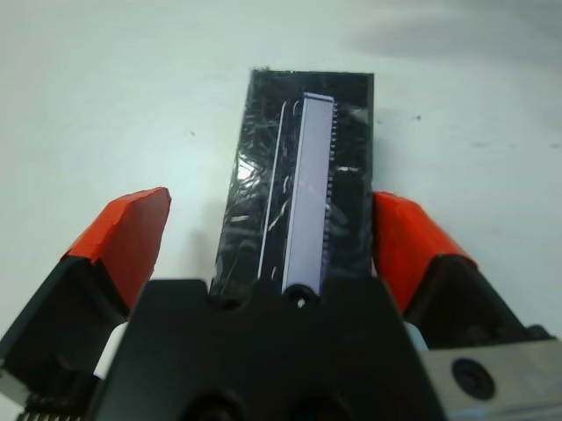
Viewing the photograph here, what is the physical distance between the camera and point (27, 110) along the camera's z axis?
0.212 meters

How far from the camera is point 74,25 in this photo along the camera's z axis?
0.245 metres

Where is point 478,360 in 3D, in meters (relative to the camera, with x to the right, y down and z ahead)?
(0.040, 0.026, 0.048)

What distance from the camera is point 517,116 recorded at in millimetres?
146

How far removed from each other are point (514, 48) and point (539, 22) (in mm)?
39

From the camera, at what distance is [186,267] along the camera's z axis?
0.475 ft

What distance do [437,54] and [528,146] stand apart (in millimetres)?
80

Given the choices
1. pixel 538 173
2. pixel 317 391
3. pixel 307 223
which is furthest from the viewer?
pixel 538 173

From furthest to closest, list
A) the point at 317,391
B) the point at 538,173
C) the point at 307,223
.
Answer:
1. the point at 538,173
2. the point at 307,223
3. the point at 317,391

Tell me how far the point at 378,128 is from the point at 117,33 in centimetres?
23.6

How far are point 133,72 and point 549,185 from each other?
0.278 meters

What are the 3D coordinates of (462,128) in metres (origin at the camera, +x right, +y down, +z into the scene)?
(0.112, -0.052, 0.148)

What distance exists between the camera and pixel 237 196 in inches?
4.34

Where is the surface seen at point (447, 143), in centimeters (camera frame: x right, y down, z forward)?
(10.2, -4.3, 14.7)

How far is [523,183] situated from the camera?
0.434 feet

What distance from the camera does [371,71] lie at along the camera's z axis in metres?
0.173

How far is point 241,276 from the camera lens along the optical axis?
99 millimetres

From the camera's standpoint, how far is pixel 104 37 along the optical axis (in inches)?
9.06

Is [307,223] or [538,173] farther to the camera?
[538,173]

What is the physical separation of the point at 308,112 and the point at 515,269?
12.0cm

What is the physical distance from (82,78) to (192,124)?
0.118 m

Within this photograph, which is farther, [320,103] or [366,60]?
[366,60]

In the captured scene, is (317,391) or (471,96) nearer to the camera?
(317,391)
